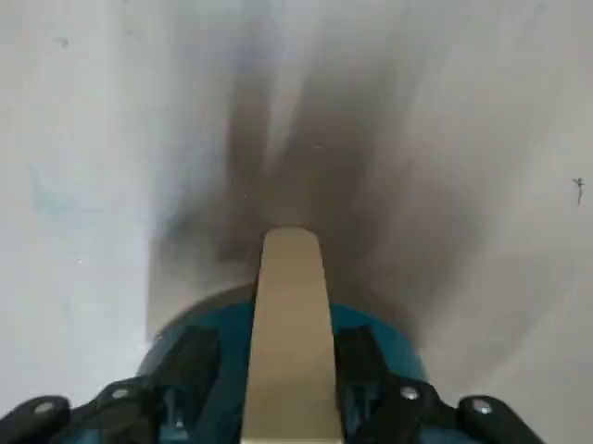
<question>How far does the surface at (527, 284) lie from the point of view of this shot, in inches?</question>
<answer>10.3</answer>
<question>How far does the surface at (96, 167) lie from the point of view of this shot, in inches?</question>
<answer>7.3</answer>
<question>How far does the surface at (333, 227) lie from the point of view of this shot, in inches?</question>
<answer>8.6</answer>
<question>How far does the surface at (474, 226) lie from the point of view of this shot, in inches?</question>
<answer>8.9</answer>
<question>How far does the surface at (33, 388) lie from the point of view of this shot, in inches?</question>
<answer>11.0</answer>
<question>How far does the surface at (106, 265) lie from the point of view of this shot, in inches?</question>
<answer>8.7</answer>
